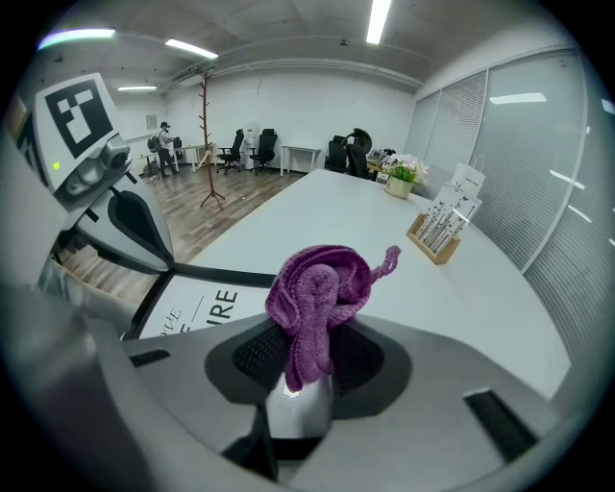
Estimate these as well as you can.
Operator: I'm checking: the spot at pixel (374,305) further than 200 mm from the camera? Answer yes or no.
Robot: no
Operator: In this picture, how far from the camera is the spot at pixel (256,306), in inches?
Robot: 5.0 in
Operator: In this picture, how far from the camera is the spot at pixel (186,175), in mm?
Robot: 3132 mm
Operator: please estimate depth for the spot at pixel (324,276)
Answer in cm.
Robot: 9.4 cm
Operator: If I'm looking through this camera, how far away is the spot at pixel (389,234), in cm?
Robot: 28.7 cm
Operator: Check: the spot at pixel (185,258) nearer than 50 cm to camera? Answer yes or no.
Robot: no
